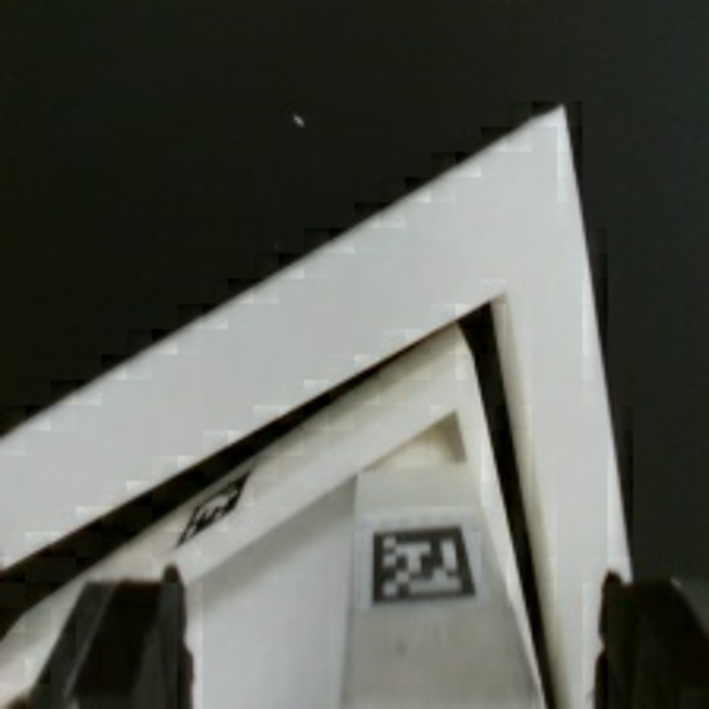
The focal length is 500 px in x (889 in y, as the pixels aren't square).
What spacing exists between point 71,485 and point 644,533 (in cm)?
17.7

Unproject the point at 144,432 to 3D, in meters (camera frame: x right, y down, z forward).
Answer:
(-0.060, 0.013, 0.139)

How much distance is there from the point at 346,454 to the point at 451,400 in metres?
0.030

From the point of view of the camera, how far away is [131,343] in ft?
0.543

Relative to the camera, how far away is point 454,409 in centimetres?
13.4

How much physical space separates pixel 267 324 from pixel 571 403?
81 mm

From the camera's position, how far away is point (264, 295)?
0.132 metres

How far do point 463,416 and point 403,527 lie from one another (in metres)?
0.028

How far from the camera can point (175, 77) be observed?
0.155m

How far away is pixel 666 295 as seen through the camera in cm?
15.5

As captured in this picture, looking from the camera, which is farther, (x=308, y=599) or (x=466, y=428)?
(x=308, y=599)

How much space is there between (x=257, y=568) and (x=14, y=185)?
105mm

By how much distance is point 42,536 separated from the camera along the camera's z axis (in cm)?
14.7

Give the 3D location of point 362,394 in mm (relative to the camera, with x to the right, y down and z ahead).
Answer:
(1, 7, 145)

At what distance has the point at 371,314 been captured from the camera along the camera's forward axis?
0.131 m

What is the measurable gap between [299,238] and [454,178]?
0.055 meters

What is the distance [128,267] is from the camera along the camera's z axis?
163 millimetres

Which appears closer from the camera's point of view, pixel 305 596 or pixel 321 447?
pixel 321 447

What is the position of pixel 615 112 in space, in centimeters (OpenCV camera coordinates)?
(7.6, -4.0, 15.0)

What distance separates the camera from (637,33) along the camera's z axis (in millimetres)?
147

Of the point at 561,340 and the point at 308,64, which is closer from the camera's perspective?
the point at 561,340
